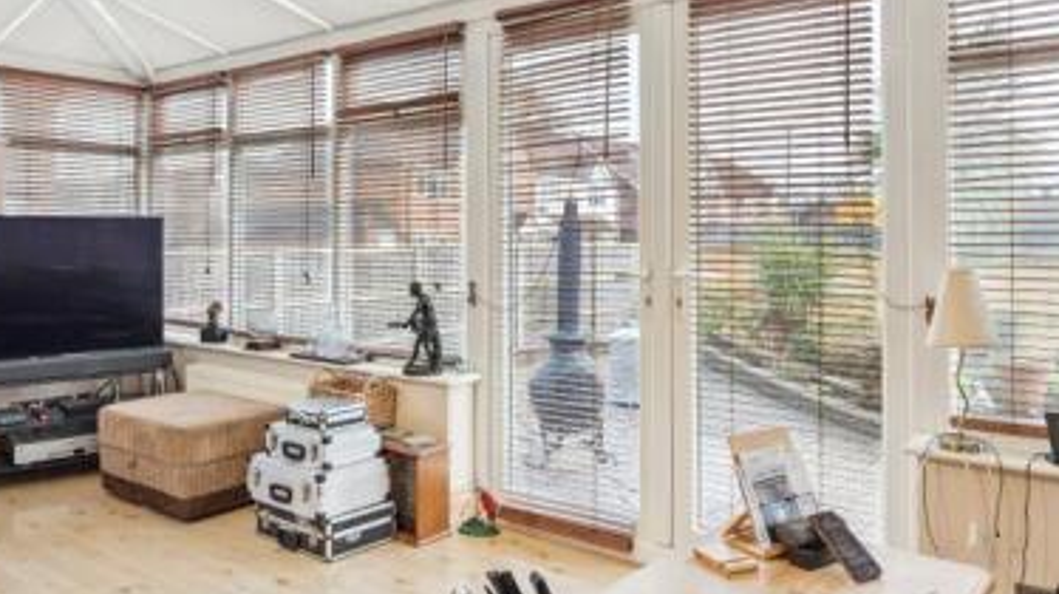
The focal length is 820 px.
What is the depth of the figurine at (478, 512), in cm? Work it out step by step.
Edges: (478, 487), (478, 538)
Actual size ~ 20.4 cm
Apparent size = 538 - 487 = 51 px
Depth = focal length * actual size / apparent size = 820 * 20.4 / 51 = 328.0 cm
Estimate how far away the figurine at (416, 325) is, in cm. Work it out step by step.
Edges: (410, 281), (431, 374)
Actual size ~ 39.7 cm
Apparent size = sqrt((431 - 410)**2 + (374 - 281)**2) = 95 px
Depth = focal length * actual size / apparent size = 820 * 39.7 / 95 = 342.7 cm
